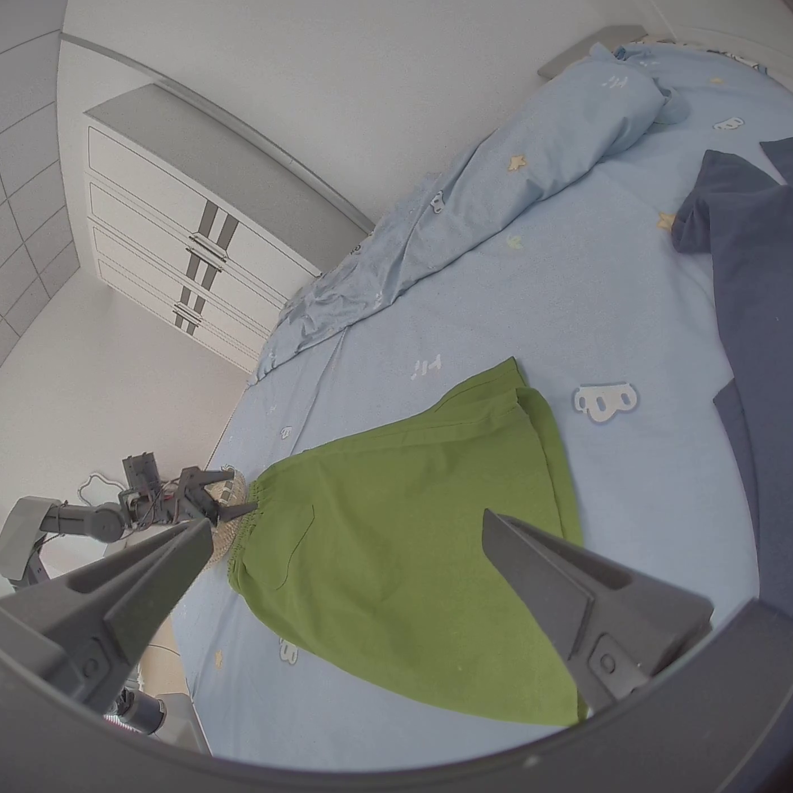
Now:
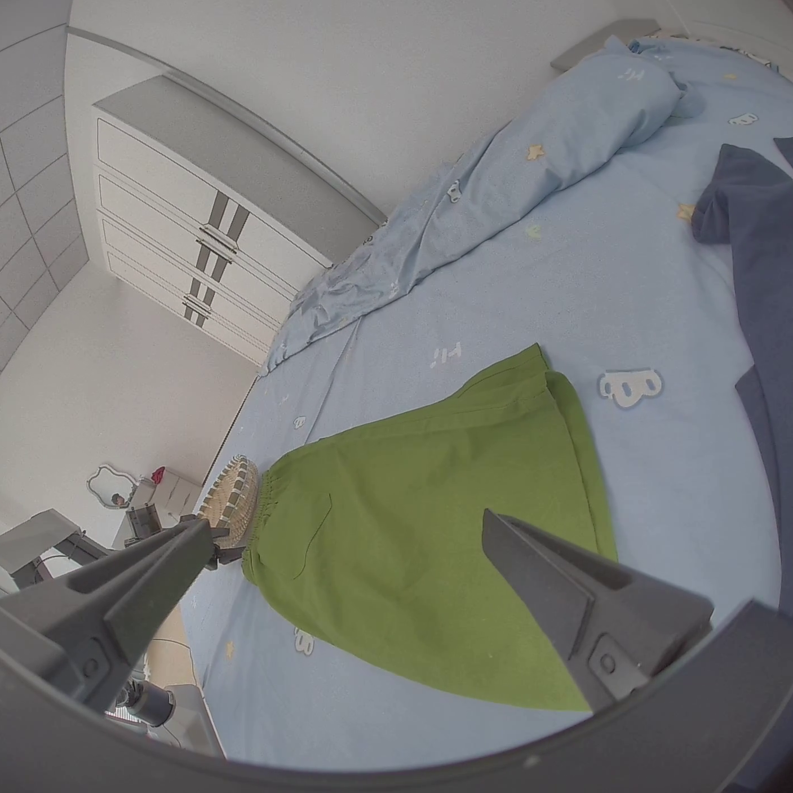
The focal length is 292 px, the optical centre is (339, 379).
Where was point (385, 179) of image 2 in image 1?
[373, 188]
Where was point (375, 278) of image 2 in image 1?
[360, 289]
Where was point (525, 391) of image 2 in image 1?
[497, 407]
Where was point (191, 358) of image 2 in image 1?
[182, 366]
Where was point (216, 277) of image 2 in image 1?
[206, 285]
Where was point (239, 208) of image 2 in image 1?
[229, 217]
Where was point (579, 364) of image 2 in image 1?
[555, 378]
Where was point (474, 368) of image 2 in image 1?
[452, 381]
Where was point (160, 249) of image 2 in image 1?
[150, 258]
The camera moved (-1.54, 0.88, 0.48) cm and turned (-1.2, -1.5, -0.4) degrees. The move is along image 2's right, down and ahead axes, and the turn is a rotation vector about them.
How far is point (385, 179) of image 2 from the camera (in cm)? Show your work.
Same point in image 1: (373, 188)
Lens distortion: too large to triangulate
Depth ≈ 134.9 cm
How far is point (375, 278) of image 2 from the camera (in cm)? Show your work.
Same point in image 1: (360, 289)
Lens distortion: small
Corrected for the turn = (360, 289) rotated by (1.2, 1.5, 0.4) degrees = (369, 282)
Parallax in x = 369 - 375 = -6 px, too small to triangulate
Depth ≈ 66.0 cm
